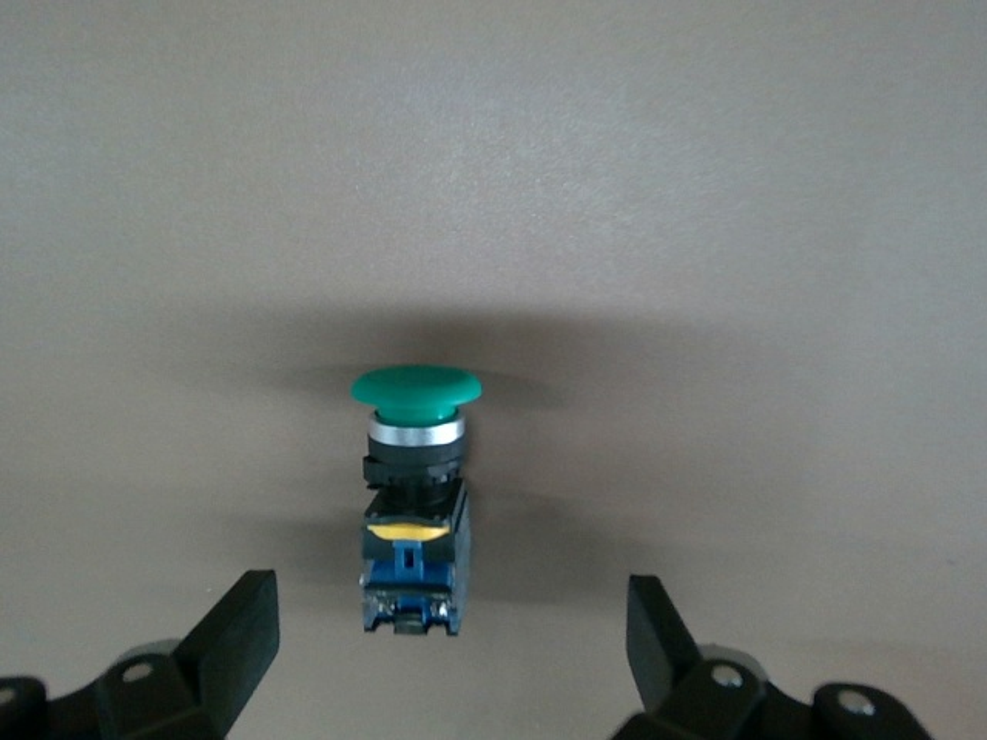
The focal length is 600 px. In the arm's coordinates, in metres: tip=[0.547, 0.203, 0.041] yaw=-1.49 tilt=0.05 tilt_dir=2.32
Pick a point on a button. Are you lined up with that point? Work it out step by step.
Button: at (414, 494)
Where the gripper would land: (462, 563)
Gap right in the picture ≈ -0.014 m
Gap up in the picture ≈ 0.021 m
Picture right, in the arm's axes = (cos(yaw), sin(yaw)) = (cos(-1.49), sin(-1.49)) = (0.081, -0.997)
Picture up, in the arm's axes = (-sin(yaw), cos(yaw)) = (0.997, 0.081)
Move = gap right · picture right + gap up · picture up = -0.014 · (0.081, -0.997) + 0.021 · (0.997, 0.081) = (0.020, 0.016) m
Target = tip + move = (0.547, 0.203) + (0.020, 0.016) = (0.567, 0.219) m
Length of the move = √(0.020² + 0.016²) = 0.026 m
Lined up (within 0.02 m)? 0.026 ≥ 0.02, so no
